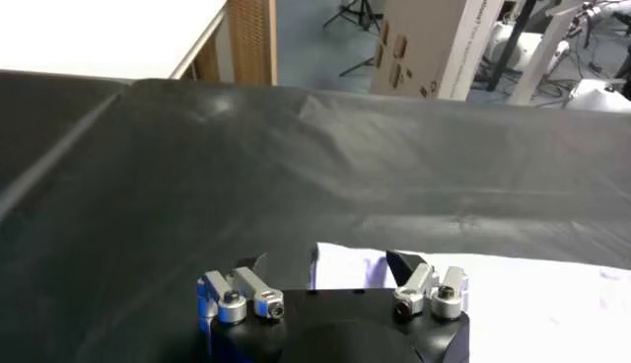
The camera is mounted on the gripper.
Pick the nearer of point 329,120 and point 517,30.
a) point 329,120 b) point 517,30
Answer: a
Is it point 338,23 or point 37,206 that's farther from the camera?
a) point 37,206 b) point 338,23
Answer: b
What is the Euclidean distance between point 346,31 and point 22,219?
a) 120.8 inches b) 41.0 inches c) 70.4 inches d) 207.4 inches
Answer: a
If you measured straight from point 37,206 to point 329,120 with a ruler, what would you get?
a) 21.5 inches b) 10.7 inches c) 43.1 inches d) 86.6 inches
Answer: b
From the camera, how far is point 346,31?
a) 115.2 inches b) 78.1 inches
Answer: a
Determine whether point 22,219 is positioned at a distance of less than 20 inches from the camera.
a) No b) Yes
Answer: b
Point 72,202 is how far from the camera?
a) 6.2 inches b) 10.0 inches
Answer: b
